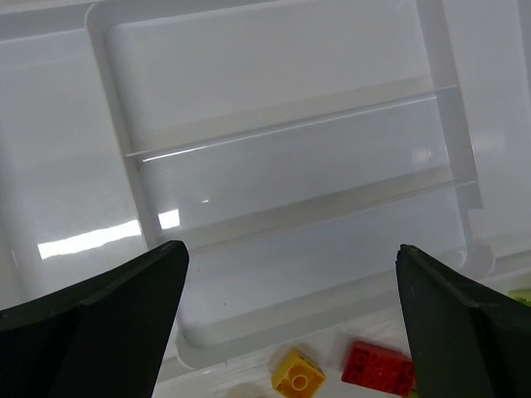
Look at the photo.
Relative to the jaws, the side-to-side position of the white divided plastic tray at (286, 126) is 0.9 cm to the left.
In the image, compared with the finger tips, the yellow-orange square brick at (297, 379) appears lower.
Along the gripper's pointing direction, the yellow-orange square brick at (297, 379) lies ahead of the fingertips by 0.8 cm.
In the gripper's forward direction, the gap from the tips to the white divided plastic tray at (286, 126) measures 17.0 cm.
